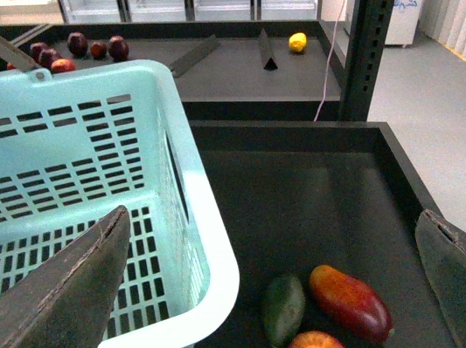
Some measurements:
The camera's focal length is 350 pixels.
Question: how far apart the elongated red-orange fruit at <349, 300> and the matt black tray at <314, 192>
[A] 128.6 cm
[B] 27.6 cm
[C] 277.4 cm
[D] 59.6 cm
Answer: B

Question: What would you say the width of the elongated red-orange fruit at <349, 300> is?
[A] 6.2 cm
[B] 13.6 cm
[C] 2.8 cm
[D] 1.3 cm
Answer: A

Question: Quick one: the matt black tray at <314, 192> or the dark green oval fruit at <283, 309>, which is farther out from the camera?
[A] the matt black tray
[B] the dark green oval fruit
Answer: A

